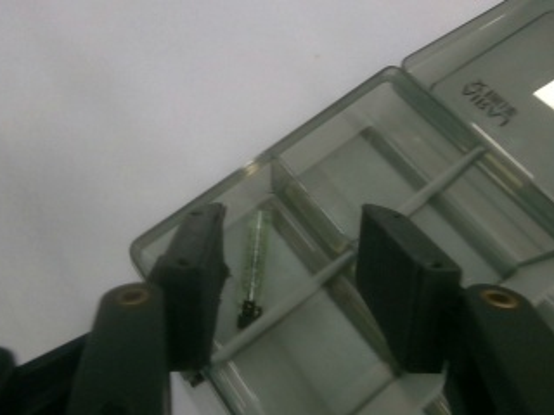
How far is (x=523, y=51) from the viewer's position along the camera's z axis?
0.210 m

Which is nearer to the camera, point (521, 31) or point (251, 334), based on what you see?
point (251, 334)

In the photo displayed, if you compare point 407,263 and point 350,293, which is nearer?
point 407,263

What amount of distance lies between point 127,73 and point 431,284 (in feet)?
0.651

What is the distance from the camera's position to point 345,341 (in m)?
0.160

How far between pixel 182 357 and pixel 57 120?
176mm

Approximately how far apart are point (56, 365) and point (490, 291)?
0.078 metres

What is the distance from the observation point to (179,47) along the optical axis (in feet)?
0.700

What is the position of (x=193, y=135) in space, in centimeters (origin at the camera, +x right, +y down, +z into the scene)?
(-4.4, -3.8, 19.4)

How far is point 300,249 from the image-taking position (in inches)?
6.79

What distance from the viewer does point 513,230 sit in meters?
0.170

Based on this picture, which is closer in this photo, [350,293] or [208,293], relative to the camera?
[208,293]

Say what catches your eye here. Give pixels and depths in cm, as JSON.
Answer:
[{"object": "lid", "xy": [549, 111], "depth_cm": 19.8}, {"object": "white divider", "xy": [298, 300], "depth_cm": 16.5}]

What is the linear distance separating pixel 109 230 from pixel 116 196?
0.059 feet

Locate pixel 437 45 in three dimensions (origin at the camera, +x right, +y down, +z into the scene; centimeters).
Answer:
(8.8, -8.9, 21.2)

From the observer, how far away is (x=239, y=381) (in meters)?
0.154

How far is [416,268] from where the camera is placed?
73mm

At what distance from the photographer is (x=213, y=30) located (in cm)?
21.7
